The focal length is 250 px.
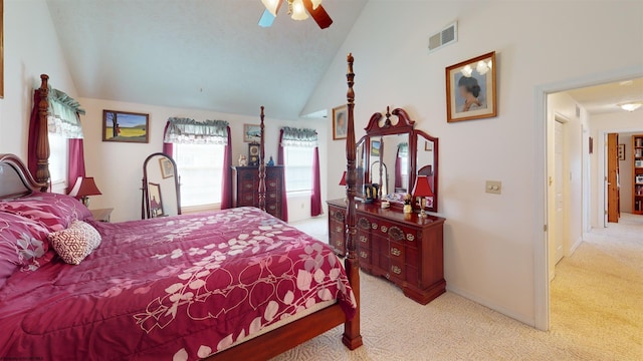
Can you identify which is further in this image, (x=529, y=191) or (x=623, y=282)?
(x=623, y=282)

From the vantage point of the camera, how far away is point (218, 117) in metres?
4.88

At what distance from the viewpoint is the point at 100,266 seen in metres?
1.49

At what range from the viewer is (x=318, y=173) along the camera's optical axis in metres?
6.14

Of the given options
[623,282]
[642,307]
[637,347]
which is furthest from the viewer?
[623,282]

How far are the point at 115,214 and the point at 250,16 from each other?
3.67 metres

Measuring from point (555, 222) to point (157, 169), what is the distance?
5.88 metres

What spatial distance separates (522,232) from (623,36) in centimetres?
153

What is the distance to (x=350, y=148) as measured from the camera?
1912 millimetres

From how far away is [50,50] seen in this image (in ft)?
9.16

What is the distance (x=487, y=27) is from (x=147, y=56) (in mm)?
4078

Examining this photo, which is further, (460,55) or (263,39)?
(263,39)

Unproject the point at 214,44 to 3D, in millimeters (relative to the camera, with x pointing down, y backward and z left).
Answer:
(-1891, -3520, 1487)

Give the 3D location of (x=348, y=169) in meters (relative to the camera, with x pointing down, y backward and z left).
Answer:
(-0.08, -1.90, -0.20)

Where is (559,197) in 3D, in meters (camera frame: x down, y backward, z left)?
(0.21, -3.28, -3.07)

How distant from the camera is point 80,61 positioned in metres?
3.30

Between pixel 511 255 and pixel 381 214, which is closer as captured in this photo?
pixel 511 255

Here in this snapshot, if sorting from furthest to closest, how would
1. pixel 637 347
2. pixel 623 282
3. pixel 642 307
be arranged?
pixel 623 282
pixel 642 307
pixel 637 347

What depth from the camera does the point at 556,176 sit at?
3.14 metres

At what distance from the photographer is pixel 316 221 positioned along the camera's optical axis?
5871 millimetres

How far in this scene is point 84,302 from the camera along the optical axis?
3.66ft

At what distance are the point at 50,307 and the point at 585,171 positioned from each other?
252 inches

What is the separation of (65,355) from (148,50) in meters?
3.63
